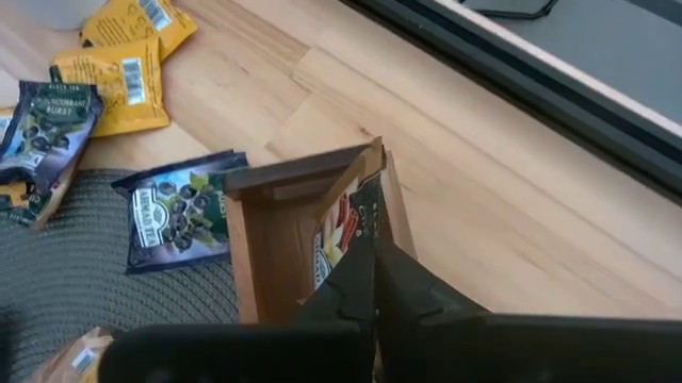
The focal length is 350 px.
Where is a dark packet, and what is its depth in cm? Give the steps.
Pixel: (174, 195)
Edge pixels: (175, 163), (196, 262)
Apparent span = sqrt((196 - 175)^2 + (262 - 163)^2) = 101 px
True span: about 5.9 cm
Distance = focal length * true span / apparent span = 350 * 5.9 / 101 = 20.4 cm
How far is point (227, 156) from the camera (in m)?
0.207
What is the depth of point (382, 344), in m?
0.085
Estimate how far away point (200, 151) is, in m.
0.219
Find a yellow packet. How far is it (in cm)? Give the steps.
Pixel: (122, 67)
Edge pixels: (103, 47), (116, 133)
Apparent span = sqrt((116 - 103)^2 + (133 - 47)^2) = 87 px
True span: about 5.9 cm
Distance = focal length * true span / apparent span = 350 * 5.9 / 87 = 23.7 cm
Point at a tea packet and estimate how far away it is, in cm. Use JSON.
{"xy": [346, 216], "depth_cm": 11.9}
